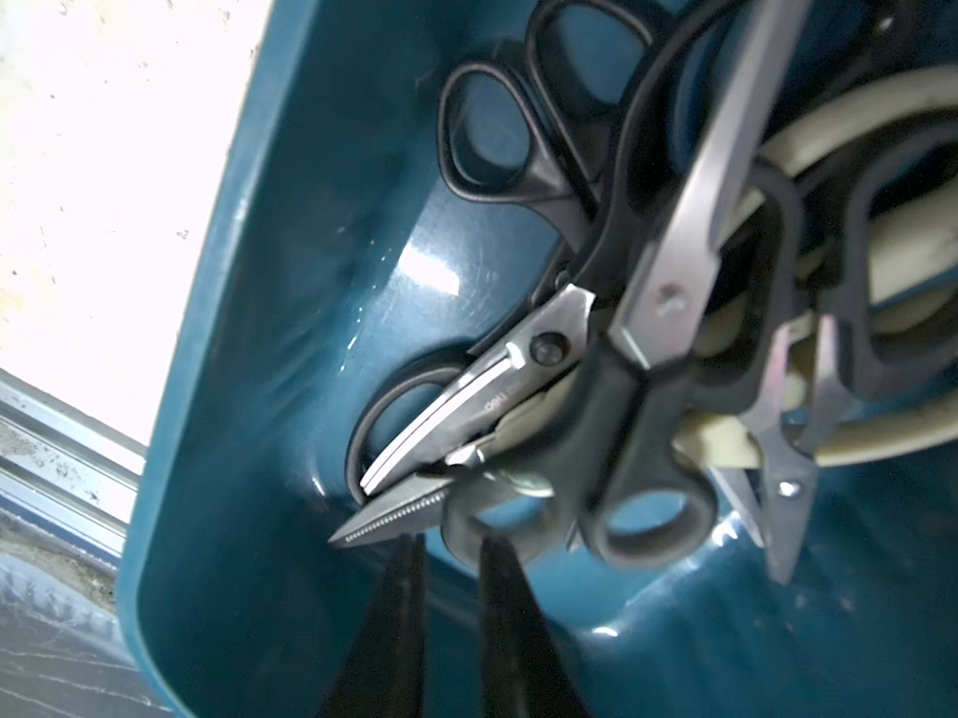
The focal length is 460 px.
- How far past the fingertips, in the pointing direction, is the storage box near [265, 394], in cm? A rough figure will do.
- 3 centimetres.
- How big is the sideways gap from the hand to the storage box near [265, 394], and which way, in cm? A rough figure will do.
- Left by 4 centimetres.
